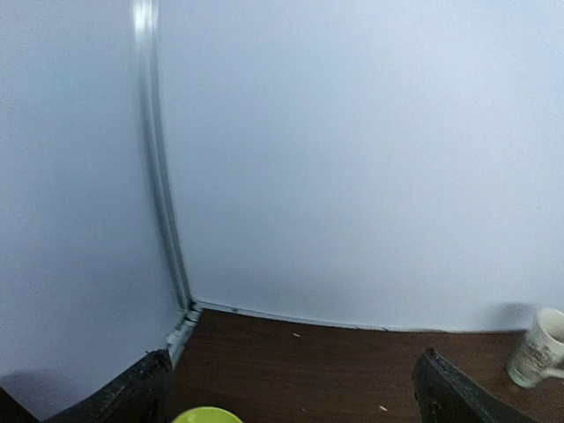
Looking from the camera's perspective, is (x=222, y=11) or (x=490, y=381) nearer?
(x=222, y=11)

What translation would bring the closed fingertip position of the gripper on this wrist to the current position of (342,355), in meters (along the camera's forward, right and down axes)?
(0.389, 0.091, 0.187)

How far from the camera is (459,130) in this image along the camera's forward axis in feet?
1.216

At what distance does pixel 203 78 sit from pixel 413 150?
1.075ft

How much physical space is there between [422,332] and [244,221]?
0.405 meters

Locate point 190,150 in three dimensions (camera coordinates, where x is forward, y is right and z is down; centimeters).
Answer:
(45.3, -16.1, -11.3)

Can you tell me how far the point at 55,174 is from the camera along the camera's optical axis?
0.866 feet

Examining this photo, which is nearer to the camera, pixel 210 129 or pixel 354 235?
pixel 210 129

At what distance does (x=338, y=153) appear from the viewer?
1.377 ft

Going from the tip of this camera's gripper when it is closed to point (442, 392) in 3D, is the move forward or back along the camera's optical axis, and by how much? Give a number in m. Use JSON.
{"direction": "back", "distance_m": 0.024}

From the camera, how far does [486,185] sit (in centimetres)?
39.9

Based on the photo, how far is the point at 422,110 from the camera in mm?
369

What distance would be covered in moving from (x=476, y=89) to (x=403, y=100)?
0.115m

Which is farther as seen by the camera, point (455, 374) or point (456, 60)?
point (456, 60)

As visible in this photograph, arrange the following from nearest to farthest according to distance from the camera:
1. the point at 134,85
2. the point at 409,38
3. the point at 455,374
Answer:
the point at 455,374
the point at 409,38
the point at 134,85

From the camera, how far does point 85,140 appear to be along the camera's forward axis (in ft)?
0.996

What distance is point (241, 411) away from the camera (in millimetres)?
386

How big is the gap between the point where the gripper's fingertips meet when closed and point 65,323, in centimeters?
34.8

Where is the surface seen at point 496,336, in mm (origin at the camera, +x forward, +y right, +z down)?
(486, 432, 243)

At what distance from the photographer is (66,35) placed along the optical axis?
228 millimetres

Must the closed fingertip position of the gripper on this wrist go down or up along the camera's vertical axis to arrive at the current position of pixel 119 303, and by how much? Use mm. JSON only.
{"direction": "down", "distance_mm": 77}

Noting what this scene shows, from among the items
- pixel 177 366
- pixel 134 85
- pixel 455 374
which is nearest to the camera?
pixel 455 374

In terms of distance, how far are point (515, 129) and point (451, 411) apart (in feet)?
1.498

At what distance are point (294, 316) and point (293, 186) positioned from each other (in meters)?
0.272

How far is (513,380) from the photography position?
388 mm

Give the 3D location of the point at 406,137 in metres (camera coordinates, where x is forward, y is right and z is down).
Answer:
(0.392, 0.167, -0.118)

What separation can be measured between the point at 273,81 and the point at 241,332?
0.436 meters
